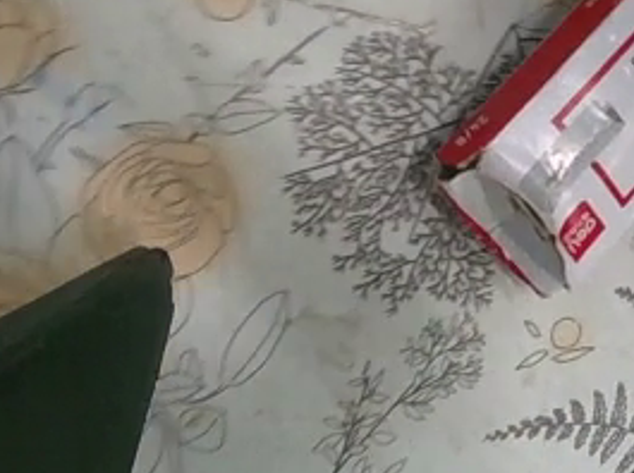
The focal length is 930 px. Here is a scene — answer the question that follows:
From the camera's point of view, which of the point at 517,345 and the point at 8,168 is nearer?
the point at 8,168

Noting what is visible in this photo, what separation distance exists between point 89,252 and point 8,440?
0.07m

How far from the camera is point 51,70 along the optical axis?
167 mm

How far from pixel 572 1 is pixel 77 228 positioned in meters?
0.11

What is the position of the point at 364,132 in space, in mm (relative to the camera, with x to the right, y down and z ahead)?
(10, -21, 183)

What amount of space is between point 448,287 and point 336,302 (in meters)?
0.02

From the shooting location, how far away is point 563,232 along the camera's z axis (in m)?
0.18

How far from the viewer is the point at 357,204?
0.18 m

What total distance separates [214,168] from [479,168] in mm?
50

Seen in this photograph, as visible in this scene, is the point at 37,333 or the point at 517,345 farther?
the point at 517,345

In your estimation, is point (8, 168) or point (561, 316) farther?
point (561, 316)

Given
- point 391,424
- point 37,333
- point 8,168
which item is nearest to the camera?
point 37,333

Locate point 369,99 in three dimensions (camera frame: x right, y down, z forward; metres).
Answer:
(0.010, -0.027, 0.182)

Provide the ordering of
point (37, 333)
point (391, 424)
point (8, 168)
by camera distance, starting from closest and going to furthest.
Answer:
point (37, 333), point (8, 168), point (391, 424)

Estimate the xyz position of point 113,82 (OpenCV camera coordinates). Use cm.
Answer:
(-3.5, -2.8, 17.0)

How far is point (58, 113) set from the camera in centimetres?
16.8

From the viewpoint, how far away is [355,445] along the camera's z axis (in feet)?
0.63

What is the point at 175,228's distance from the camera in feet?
0.58

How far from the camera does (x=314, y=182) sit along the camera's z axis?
7.15 inches

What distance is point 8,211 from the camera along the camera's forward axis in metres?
0.17

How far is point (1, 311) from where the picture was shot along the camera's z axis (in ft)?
0.56

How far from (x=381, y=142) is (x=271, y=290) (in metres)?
0.04

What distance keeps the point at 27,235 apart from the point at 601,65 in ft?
0.36
